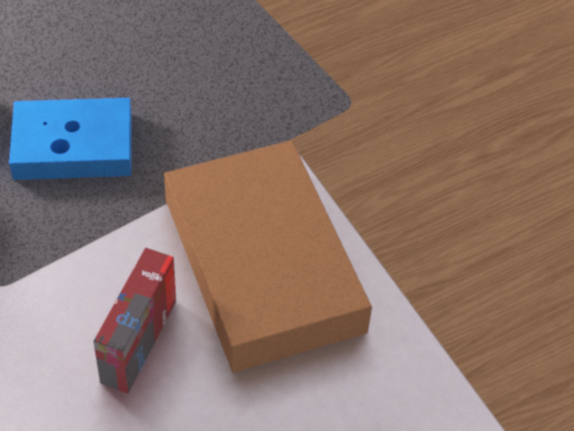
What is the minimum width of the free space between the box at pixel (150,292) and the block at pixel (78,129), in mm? 128
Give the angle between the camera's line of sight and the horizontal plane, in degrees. 53
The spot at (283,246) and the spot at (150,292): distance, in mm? 126
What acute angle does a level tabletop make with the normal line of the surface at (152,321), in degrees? 0
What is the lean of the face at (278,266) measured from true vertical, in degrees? 90
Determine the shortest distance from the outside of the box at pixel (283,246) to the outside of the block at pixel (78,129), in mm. 44
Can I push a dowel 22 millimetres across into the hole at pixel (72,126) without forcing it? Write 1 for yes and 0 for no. 0
